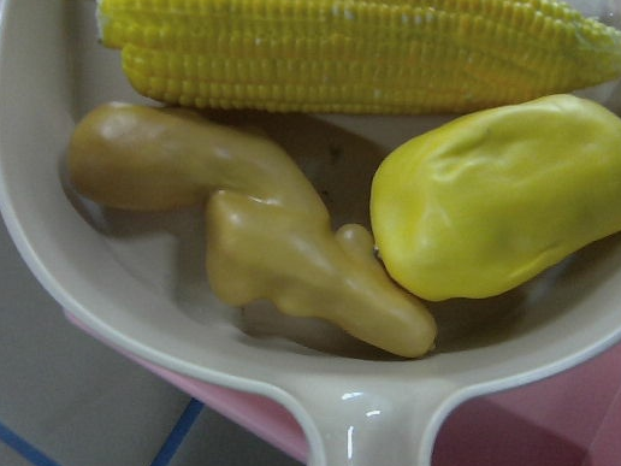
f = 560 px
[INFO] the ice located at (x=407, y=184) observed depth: not visible
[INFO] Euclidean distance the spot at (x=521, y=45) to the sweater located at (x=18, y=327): no sweater in this image
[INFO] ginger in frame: true
